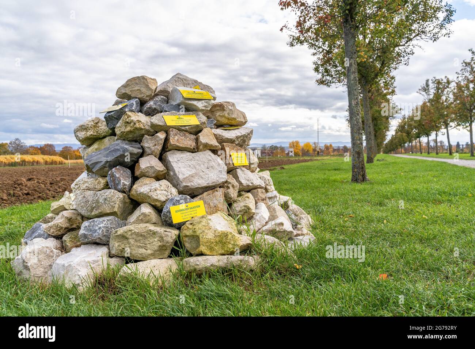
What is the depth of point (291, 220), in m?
5.156
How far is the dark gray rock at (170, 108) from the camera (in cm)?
448.4
